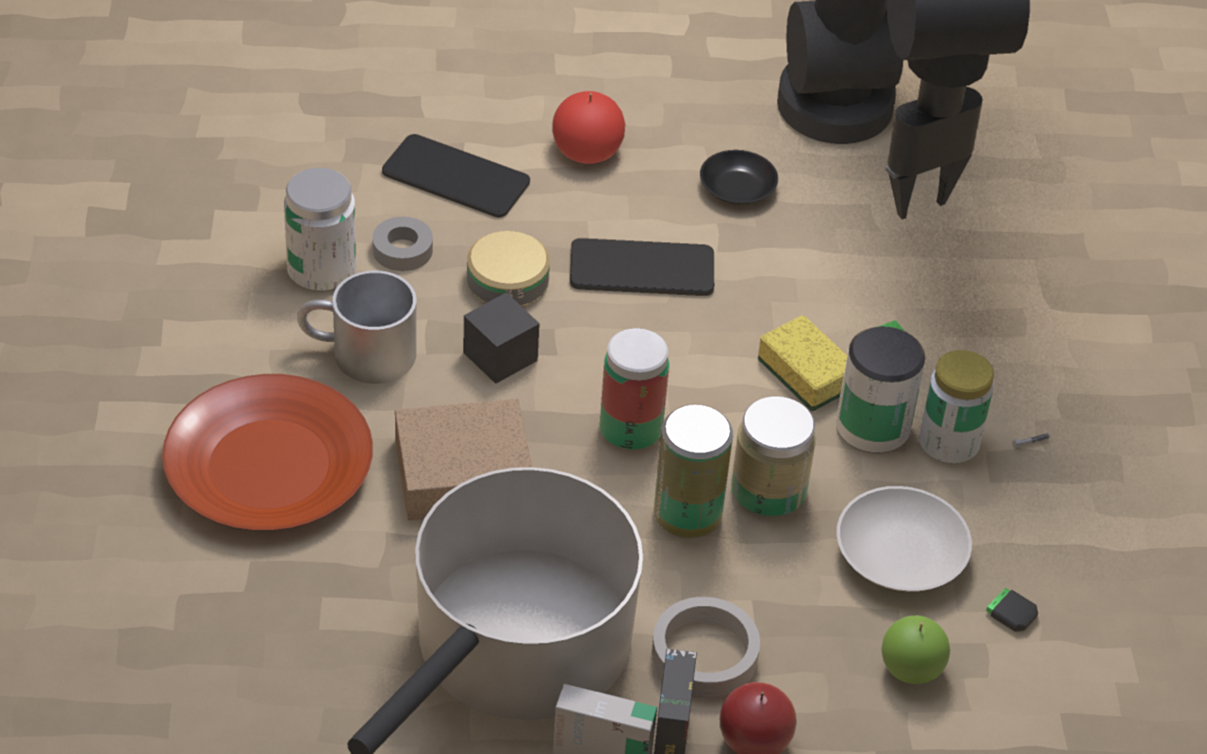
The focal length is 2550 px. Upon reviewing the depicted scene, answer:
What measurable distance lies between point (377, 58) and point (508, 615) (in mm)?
808

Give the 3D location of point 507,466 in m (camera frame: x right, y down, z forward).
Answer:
(-0.090, 0.084, 2.402)

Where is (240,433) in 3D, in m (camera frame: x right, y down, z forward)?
(-0.351, 0.054, 2.467)

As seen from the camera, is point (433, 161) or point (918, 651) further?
point (433, 161)

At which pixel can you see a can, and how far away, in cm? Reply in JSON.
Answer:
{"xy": [692, 471], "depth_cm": 233.5}

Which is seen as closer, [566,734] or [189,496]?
[566,734]

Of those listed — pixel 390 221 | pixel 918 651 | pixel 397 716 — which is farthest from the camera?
pixel 390 221

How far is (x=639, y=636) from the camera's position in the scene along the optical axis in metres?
2.326

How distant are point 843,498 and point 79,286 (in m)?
0.807

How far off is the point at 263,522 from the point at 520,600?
253 millimetres

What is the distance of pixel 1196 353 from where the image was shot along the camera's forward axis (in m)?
2.614

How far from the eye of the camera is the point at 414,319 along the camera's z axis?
250.4cm

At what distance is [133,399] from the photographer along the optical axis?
2.495 meters

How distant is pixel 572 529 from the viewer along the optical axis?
234.9cm

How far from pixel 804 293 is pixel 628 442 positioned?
0.297m

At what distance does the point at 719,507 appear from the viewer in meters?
2.394

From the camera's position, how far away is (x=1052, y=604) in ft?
7.799

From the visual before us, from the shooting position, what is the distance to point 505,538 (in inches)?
93.25
